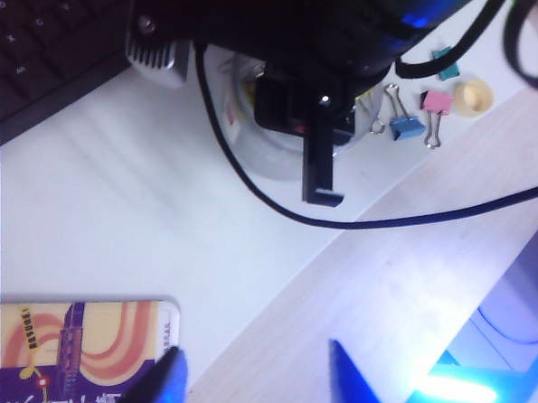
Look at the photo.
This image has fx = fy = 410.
Question: how far forward must the claw go to be level with the pink clip seen at (435, 101)
I need it in inches. Digits only.
Answer: 11.4

Question: Tell me which way, left or right, the TCP should go for the pink clip seen at (435, 101).
Answer: right

